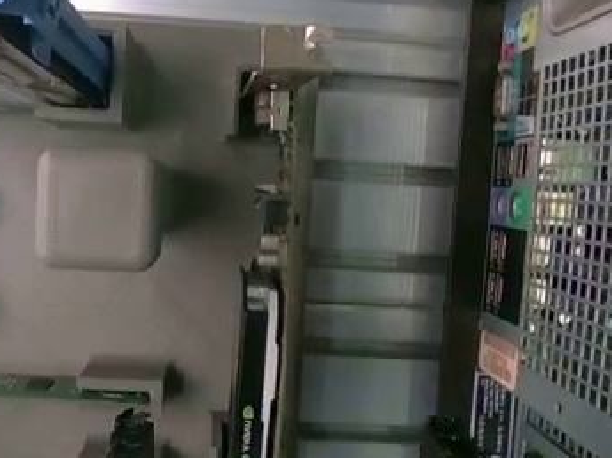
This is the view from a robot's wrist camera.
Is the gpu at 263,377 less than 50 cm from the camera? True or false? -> true
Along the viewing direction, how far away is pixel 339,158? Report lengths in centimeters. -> I'd estimate 31.7 cm.
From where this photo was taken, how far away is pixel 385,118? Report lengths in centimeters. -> About 31.8 cm.
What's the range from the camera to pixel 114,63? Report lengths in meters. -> Roughly 0.259 m.
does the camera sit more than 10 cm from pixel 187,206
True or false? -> true
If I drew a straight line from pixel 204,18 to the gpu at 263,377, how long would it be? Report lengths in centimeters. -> The distance is about 16.2 cm.
